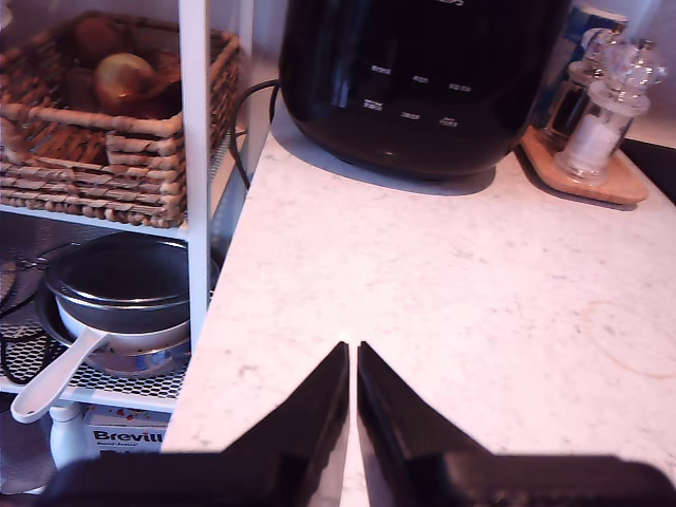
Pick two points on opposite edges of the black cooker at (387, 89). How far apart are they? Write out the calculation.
Real size ≈ 21.4 cm
Edges: (281, 89), (537, 89)
Apparent size = 537 - 281 = 256 px
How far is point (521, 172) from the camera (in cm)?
52.3
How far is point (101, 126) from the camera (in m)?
0.399
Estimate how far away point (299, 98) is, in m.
0.414
